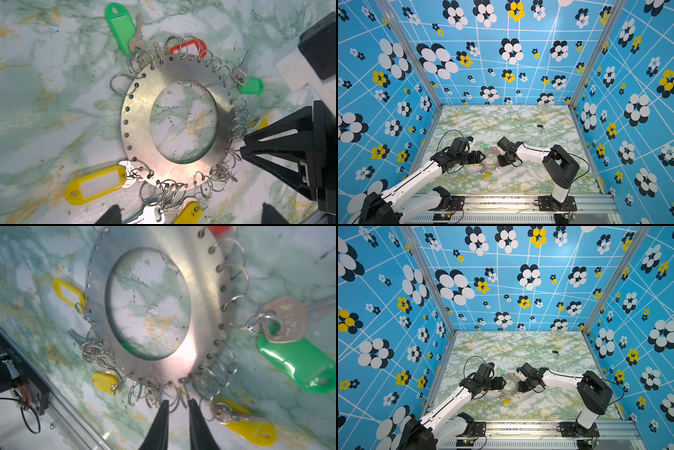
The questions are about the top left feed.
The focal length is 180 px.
How much up-down offset separates the red tag seen at (190, 45) from the TCP's approach line in the tool frame? [m]
0.056 up
alignment move for the green tag seen at (120, 27)? [m]
0.063 left and 0.077 up
Determine the left-right offset of the red tag seen at (190, 45) from the fingertips. [m]
0.002 right
Is the yellow tag seen at (96, 184) less than 0.2m from where the fingers end?
yes
how far in front of the tool tip is the green tag seen at (120, 27), along the approach
[m] Digits only.
0.123
